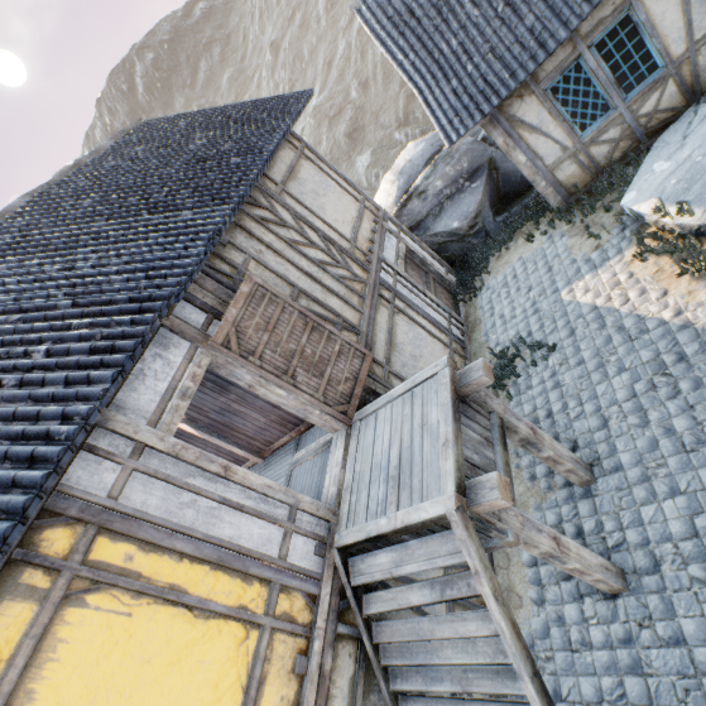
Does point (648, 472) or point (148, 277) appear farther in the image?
point (648, 472)

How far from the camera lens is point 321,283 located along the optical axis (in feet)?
23.2

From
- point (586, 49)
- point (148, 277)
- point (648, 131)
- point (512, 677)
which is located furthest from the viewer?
point (648, 131)

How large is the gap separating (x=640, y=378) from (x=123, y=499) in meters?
6.77

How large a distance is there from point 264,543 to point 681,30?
1032cm

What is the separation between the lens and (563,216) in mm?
8982

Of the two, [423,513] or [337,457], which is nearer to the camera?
[423,513]

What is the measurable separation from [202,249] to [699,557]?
6.57m

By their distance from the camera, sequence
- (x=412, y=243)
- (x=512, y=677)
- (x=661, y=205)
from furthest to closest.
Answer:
(x=412, y=243) > (x=661, y=205) > (x=512, y=677)

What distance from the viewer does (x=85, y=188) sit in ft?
24.1

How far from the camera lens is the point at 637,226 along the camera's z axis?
7457 millimetres

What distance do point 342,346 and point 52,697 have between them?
4.51 m

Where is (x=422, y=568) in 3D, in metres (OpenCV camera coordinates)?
(0.65, 2.00, 3.68)

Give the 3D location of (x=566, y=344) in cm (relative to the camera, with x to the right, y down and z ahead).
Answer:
(389, -15, 733)

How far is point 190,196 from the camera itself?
617cm

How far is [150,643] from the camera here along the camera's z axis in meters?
3.20

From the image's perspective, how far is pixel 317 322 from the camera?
5854 mm

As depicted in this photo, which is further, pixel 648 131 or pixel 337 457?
pixel 648 131

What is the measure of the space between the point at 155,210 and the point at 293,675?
606cm

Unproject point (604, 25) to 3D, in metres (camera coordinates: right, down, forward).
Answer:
(4.31, -5.60, 7.06)

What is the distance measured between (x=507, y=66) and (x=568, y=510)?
7.67 metres

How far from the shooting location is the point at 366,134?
38.2 m

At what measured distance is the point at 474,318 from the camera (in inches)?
394
